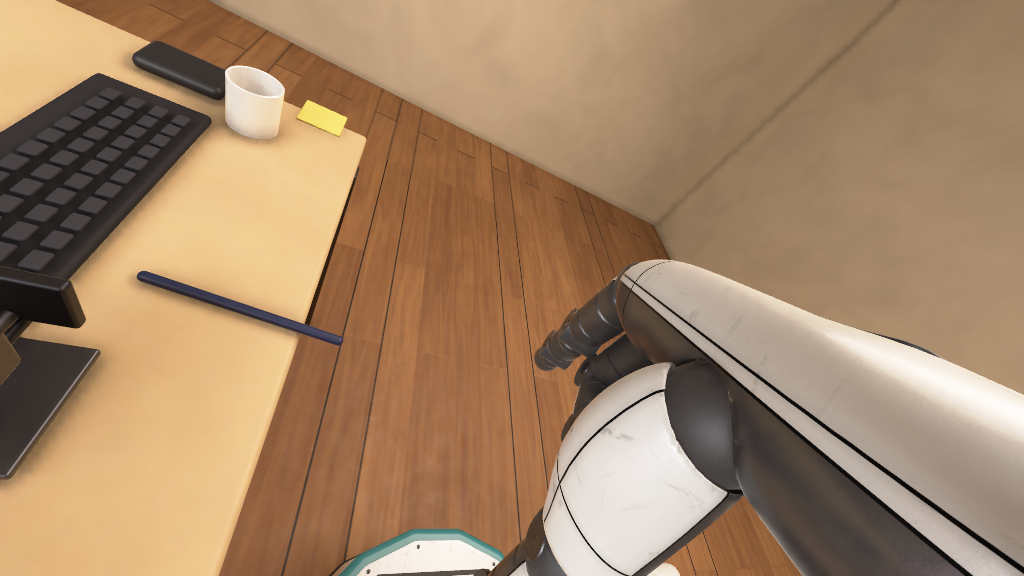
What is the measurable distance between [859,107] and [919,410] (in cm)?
345.3

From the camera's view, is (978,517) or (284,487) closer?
(978,517)

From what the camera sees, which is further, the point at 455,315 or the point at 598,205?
the point at 598,205

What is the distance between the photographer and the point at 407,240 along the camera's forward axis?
1.835m

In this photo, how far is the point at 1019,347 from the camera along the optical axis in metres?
1.628

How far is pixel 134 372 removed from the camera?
0.427m

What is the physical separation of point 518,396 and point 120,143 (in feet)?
4.608

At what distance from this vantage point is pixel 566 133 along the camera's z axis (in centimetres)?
294.0

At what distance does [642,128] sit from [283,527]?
3.182 metres

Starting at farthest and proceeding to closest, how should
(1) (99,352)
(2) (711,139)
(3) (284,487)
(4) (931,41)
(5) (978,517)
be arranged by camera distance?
(2) (711,139) > (4) (931,41) > (3) (284,487) > (1) (99,352) > (5) (978,517)

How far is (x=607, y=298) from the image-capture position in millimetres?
180

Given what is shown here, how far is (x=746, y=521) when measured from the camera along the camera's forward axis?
6.208 ft

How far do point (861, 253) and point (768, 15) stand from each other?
64.16 inches

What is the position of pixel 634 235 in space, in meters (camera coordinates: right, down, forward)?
(1.094, -0.469, 3.342)

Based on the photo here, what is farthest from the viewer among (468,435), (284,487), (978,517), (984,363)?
(984,363)

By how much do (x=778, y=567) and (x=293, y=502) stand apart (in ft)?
7.187

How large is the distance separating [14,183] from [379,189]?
1.541 m

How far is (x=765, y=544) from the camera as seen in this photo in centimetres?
186.5

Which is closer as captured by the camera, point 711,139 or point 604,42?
point 604,42

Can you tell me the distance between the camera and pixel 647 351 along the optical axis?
13.1cm

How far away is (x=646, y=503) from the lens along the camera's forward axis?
9.2 cm

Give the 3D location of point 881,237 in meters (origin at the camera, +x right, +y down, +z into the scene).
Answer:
(2.123, -0.290, 2.150)

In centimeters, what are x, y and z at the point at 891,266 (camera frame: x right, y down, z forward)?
(210.5, -11.9, 207.6)
